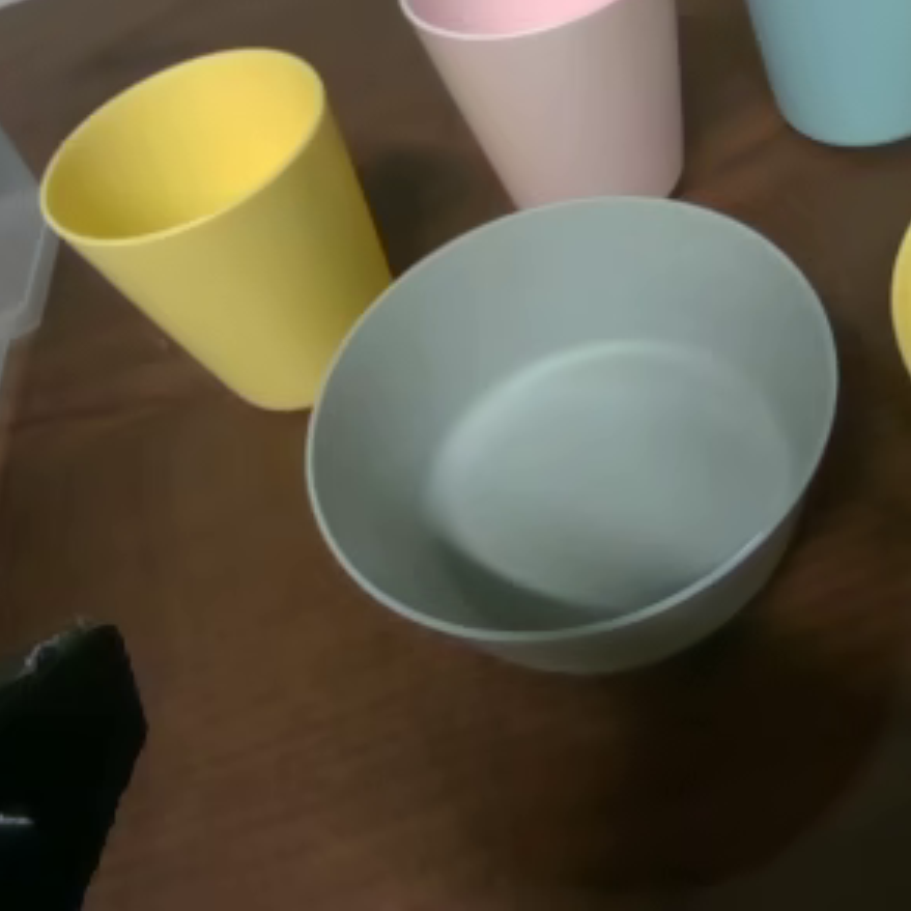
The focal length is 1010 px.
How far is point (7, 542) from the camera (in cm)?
29.2
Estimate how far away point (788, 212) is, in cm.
30.7
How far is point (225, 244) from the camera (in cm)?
24.1
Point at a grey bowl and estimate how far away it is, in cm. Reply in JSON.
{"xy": [573, 411], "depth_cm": 27.4}
